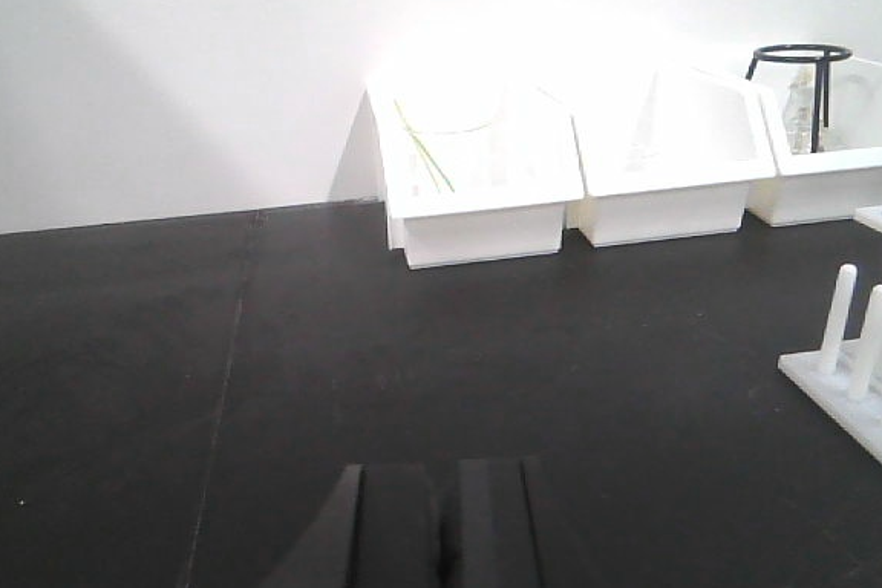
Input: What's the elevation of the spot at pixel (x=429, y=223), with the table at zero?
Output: Approx. 42 mm.
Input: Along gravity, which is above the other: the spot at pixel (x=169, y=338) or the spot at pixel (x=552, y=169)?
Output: The spot at pixel (x=552, y=169).
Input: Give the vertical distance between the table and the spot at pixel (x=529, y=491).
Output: Approx. 181 mm.
